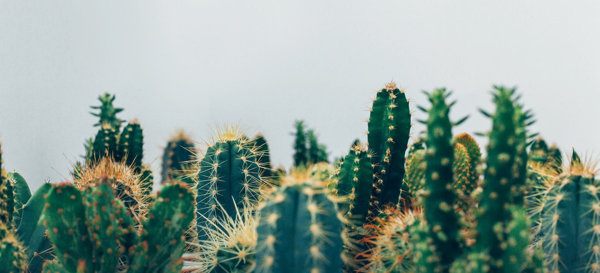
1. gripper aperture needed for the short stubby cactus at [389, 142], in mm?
Somewhere near 30 millimetres.
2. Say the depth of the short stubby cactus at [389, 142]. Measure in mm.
It's roughly 365 millimetres from the lens.
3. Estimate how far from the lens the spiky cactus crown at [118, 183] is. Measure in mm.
I'd estimate 353 millimetres.
